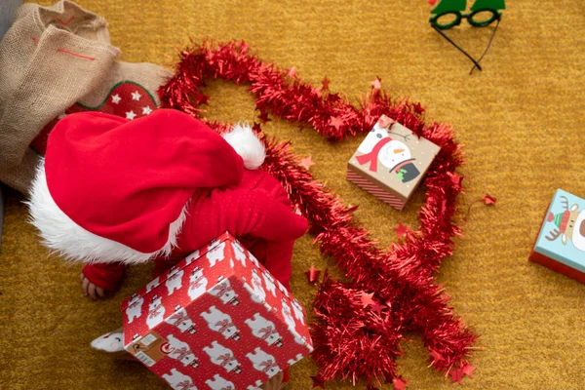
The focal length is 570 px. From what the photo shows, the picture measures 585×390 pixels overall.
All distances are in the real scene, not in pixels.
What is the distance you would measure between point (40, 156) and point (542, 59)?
1.24 m

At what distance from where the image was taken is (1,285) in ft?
4.00

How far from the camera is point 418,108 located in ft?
4.40

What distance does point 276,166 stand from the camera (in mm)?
1269

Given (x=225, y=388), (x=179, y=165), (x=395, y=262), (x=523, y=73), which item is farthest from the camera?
(x=523, y=73)

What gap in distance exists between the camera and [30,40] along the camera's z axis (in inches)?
45.7

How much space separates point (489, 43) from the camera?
1476mm

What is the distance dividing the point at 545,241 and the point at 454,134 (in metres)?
0.34

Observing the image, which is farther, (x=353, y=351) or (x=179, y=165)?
(x=353, y=351)

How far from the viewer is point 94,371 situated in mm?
1164

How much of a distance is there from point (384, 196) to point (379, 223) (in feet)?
0.21

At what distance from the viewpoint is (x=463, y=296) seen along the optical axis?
4.05ft

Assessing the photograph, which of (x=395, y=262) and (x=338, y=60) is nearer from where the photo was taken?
(x=395, y=262)

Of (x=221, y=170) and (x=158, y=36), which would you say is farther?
(x=158, y=36)

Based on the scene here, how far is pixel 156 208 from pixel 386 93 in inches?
30.3

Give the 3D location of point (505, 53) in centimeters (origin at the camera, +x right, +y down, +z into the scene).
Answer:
(55, -37, 147)

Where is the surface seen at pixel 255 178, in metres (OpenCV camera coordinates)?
(-0.07, -0.03, 1.07)

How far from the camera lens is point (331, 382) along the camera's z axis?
116cm

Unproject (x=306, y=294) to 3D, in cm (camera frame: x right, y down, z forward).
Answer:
(3, 22, 124)

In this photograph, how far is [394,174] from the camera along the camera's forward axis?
124 cm

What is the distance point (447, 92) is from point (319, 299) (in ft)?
2.05

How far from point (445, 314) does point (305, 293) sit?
0.30 metres

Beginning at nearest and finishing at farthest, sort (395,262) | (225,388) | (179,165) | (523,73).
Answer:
(179,165)
(225,388)
(395,262)
(523,73)
